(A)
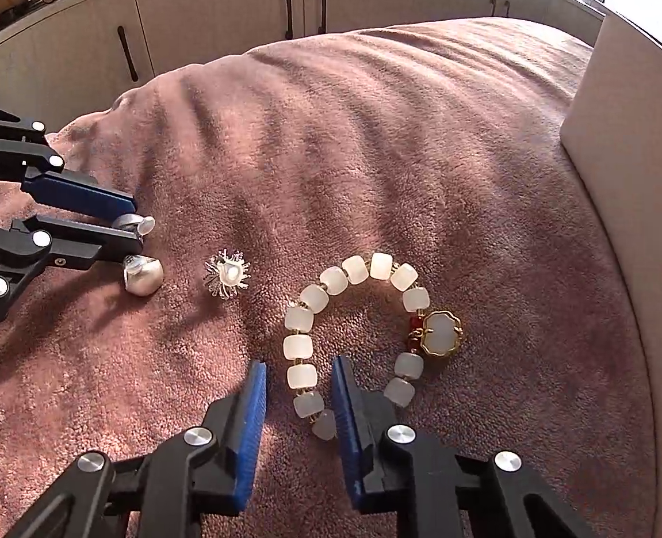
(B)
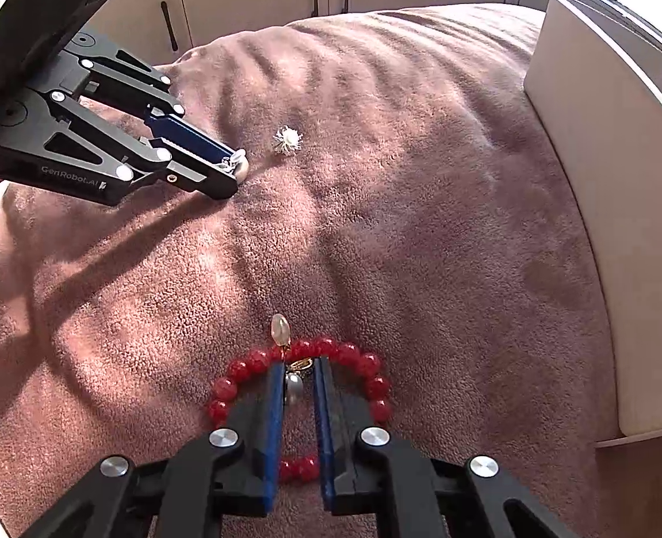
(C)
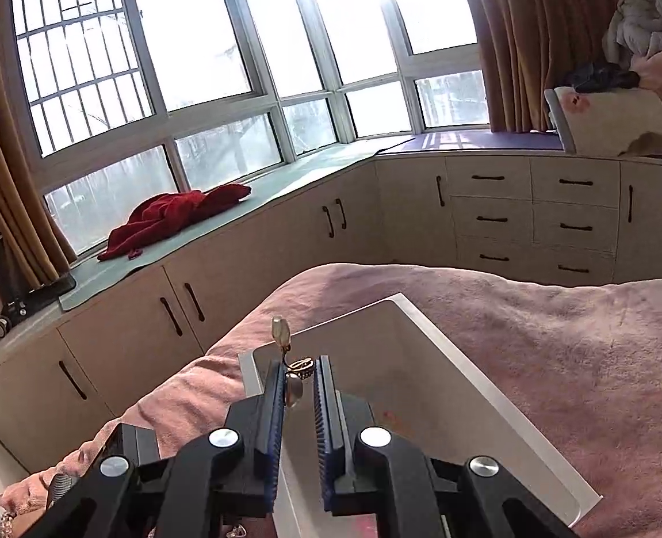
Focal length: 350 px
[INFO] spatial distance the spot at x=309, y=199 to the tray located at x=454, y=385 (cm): 108.8
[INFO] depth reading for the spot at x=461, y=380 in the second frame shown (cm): 13.8
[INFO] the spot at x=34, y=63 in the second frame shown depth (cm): 8.6
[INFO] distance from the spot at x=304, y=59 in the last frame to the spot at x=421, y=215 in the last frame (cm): 134.8
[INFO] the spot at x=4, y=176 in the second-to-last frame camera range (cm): 9.3
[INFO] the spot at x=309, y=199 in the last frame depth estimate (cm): 128.9
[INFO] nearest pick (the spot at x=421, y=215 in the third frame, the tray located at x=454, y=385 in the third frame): tray located at x=454, y=385 in the third frame
